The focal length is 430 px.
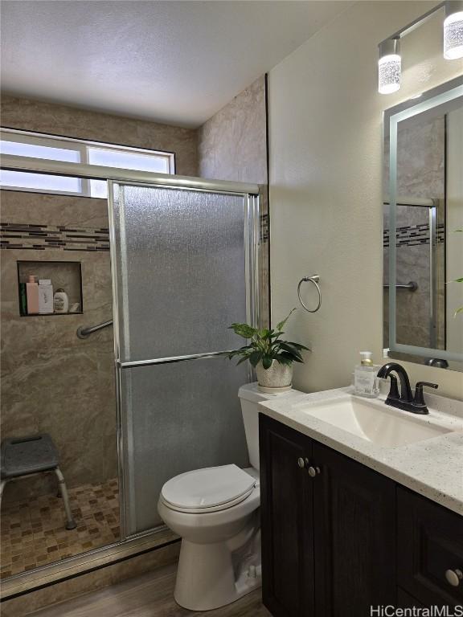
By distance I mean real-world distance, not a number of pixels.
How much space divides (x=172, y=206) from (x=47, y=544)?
1.88 meters

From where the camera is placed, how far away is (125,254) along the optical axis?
6.77ft

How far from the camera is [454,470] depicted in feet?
3.38

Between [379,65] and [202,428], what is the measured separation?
1.85 meters

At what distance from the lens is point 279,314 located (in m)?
2.42

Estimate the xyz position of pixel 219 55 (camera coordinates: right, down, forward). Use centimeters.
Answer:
(-6, -127, 217)

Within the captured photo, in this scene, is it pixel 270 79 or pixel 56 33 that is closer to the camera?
pixel 56 33

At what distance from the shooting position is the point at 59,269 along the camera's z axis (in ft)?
9.32

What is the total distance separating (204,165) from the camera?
10.2 ft

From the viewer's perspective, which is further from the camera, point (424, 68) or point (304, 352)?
point (304, 352)

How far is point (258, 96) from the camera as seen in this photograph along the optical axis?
245 centimetres

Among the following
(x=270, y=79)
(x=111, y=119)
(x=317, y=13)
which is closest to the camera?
(x=317, y=13)

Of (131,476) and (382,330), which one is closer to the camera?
(382,330)

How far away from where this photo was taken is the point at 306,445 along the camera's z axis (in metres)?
1.39

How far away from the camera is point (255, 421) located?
211 centimetres

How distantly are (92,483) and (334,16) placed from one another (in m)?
3.04

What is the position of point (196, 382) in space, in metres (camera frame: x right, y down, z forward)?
(-0.19, 0.40, 2.31)

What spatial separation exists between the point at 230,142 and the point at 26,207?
1.34 m

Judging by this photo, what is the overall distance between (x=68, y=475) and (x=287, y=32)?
9.49 feet

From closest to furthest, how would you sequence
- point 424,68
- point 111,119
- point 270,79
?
point 424,68 → point 270,79 → point 111,119

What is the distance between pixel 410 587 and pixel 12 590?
1681mm

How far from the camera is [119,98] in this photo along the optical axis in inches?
103

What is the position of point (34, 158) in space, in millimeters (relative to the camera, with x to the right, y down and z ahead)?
(-827, -628, 1813)
